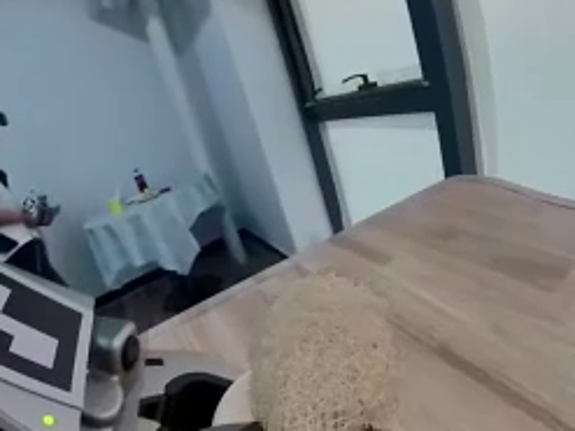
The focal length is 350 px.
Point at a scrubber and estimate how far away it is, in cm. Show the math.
Pixel: (317, 352)
Edges: (254, 414), (385, 414)
Span in the image = 385 − 254 = 131 px
Actual span ≈ 4.0 cm
Depth = focal length × actual span ÷ span in the image = 350 × 4.0 ÷ 131 = 10.7 cm
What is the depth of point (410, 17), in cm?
89.2
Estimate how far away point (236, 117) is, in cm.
175.5
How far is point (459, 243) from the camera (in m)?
0.495
